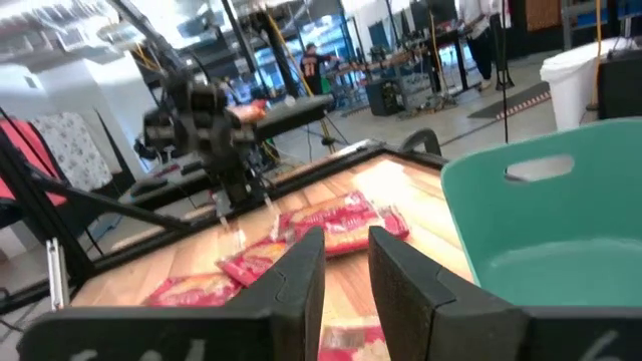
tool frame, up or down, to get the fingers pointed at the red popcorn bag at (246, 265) down
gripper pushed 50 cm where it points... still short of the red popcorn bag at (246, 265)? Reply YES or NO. NO
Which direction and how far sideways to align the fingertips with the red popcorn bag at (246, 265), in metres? left: 0.119
